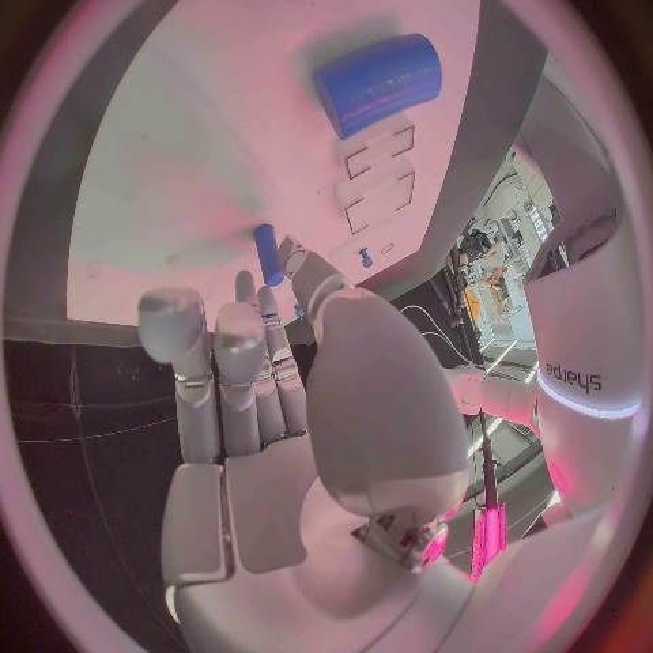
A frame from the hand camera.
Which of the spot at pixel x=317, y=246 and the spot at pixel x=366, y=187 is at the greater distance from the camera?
the spot at pixel x=317, y=246

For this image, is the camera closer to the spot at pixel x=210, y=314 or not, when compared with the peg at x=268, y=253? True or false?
false

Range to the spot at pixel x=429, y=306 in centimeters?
70.2 cm

